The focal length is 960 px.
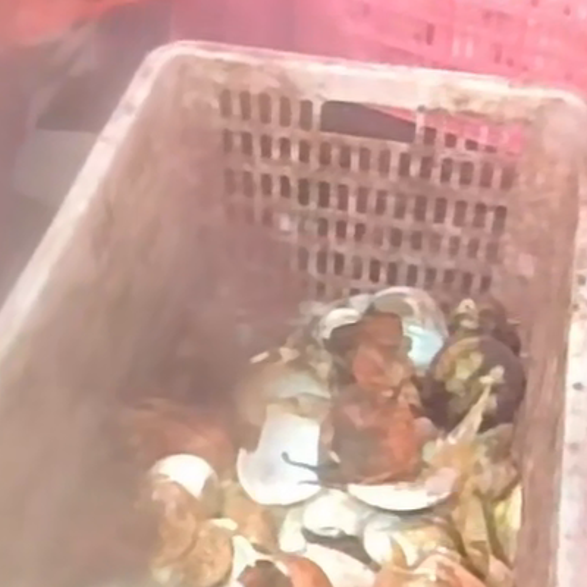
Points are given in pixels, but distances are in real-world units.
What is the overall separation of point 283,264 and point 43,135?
259 mm

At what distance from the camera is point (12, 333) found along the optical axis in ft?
1.909

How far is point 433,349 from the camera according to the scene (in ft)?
2.757

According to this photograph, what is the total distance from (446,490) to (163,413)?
222mm

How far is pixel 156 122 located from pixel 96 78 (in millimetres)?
169

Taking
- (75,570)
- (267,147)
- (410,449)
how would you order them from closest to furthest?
(75,570) → (410,449) → (267,147)

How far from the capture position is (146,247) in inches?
31.80

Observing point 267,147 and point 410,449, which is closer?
point 410,449

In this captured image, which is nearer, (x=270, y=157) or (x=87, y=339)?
(x=87, y=339)

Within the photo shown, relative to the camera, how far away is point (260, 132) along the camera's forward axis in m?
0.832

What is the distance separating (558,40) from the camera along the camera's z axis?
1.063m

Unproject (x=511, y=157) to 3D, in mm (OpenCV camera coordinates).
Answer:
(177, -107, 802)

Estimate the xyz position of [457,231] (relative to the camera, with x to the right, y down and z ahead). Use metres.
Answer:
(0.143, -0.052, 0.857)

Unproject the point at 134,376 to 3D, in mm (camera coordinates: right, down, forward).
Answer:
(-140, 75, 844)

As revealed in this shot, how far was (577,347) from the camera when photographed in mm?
564

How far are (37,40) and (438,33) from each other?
452mm

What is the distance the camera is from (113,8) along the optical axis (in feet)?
2.987

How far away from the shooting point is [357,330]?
2.593 feet

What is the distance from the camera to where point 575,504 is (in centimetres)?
49.1

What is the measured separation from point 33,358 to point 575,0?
70.2 cm

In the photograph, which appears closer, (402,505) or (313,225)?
(402,505)

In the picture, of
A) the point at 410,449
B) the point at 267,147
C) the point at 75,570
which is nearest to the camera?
the point at 75,570

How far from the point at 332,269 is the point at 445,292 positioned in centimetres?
10.8
